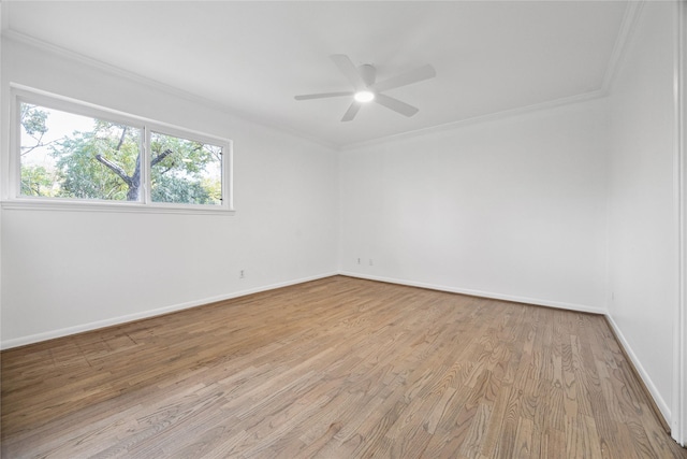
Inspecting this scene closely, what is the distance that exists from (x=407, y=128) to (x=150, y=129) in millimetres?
3480

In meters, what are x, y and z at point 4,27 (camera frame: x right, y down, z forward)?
(-2.61, -1.56, 2.08)

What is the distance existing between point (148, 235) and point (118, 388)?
170 centimetres

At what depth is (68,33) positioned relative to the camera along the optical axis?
7.11 feet

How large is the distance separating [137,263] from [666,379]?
4.19m

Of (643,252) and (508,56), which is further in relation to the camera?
(508,56)

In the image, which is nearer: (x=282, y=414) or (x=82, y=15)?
(x=282, y=414)

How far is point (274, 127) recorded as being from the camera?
4242 mm

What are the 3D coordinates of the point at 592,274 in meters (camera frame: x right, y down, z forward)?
(2.90, 0.53, 3.14)

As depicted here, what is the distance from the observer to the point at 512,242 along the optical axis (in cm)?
365

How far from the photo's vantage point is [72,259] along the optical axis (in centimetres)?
249

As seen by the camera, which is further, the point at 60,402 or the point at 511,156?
the point at 511,156

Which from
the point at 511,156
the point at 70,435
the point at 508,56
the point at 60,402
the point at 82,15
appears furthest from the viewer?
the point at 511,156

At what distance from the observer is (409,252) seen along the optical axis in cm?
460

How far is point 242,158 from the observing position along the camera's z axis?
12.6 ft

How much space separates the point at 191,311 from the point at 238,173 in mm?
1886

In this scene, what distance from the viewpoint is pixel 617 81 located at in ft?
8.63

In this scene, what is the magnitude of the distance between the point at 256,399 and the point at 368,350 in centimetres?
95

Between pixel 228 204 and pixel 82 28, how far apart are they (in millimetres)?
2109

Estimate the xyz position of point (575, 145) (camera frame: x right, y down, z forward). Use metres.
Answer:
(2.78, -1.00, 3.22)

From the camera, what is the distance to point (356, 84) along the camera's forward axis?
2.37 m

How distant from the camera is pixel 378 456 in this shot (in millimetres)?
1197

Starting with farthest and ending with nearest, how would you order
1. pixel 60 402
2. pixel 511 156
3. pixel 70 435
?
pixel 511 156 → pixel 60 402 → pixel 70 435
